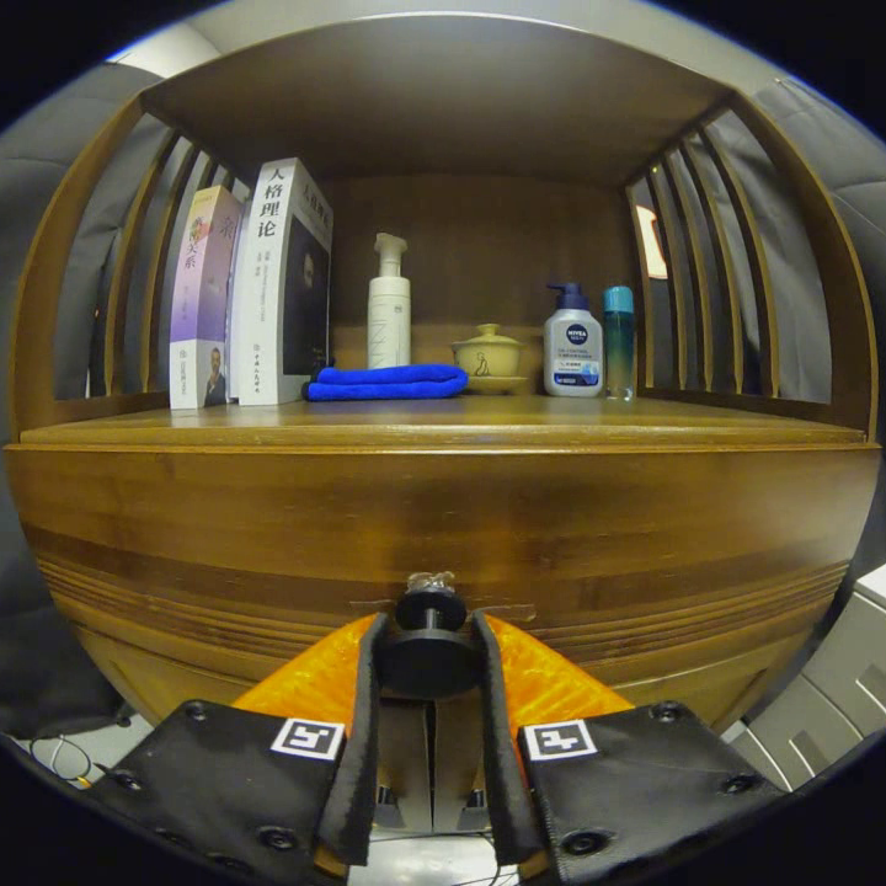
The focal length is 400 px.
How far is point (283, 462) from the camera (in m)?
0.142
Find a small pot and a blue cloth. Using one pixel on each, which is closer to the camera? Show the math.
Small pot: at (489, 352), depth: about 38.5 cm
Blue cloth: at (401, 383), depth: about 33.7 cm
Comparison: 33.7 < 38.5
Closer: blue cloth
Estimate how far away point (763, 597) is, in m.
0.153
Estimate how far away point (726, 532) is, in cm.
14.5
